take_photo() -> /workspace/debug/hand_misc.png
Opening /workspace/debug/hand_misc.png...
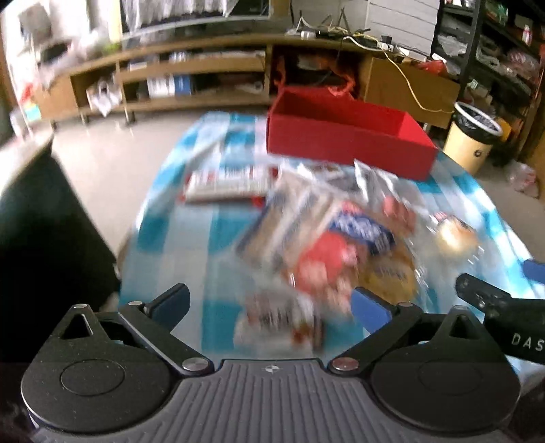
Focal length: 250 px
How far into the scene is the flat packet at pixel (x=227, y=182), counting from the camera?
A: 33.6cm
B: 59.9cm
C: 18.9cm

A

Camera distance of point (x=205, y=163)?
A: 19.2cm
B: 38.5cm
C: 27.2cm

B

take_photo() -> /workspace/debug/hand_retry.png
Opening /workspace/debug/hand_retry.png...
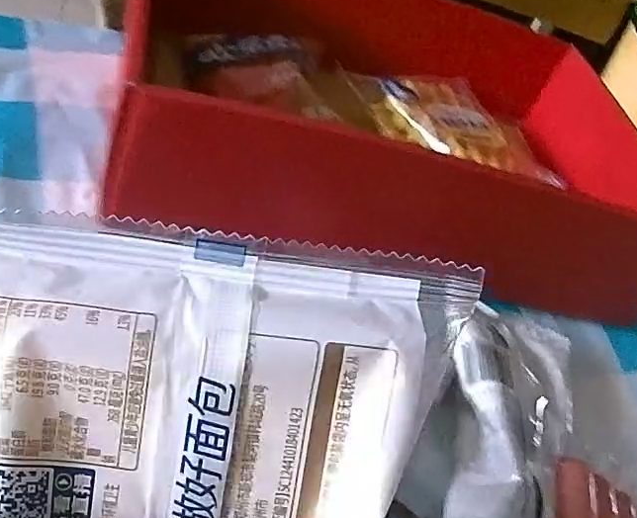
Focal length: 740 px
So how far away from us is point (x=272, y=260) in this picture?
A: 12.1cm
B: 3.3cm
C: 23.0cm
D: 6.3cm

A

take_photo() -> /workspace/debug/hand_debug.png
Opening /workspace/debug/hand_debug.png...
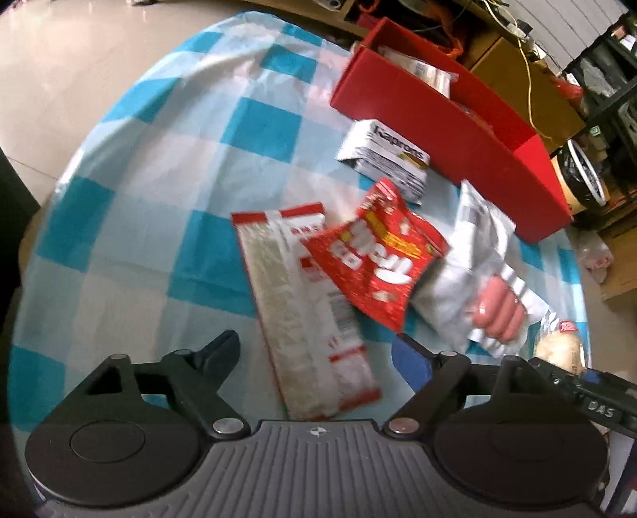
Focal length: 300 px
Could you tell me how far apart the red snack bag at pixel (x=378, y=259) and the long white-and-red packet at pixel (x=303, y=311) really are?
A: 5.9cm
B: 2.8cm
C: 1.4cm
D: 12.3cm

A

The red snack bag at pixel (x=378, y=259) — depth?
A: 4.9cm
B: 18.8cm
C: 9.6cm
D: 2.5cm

B

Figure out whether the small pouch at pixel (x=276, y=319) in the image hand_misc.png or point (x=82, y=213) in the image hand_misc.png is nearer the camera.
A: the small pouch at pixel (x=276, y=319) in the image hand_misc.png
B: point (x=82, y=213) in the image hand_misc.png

A

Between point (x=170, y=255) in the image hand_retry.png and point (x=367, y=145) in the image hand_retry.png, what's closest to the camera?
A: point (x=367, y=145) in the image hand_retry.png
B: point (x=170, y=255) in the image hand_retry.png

B

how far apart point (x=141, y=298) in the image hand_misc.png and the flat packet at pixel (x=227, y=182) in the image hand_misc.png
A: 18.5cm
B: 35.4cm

A

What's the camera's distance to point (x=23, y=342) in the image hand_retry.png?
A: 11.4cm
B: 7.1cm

A

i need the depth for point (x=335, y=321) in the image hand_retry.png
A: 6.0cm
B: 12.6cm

B

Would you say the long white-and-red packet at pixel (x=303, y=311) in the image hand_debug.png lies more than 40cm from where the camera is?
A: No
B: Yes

A

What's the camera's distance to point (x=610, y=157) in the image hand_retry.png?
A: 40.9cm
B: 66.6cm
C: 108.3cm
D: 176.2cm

A

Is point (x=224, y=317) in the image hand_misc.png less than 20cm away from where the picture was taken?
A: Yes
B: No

B

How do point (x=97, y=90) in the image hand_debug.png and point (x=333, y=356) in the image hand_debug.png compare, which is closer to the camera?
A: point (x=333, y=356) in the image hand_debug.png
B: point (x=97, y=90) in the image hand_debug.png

A

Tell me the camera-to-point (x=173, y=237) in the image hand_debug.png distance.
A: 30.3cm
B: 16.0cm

B

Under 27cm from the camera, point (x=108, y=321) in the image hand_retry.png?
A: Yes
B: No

A

